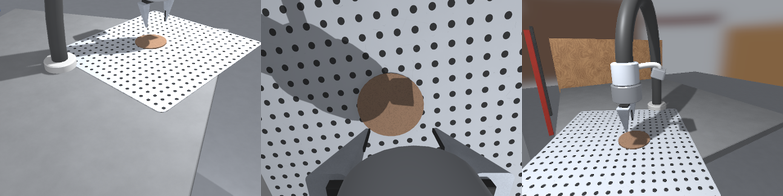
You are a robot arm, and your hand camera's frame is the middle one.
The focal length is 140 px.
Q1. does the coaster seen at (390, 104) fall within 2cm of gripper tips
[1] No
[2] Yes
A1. [1] No

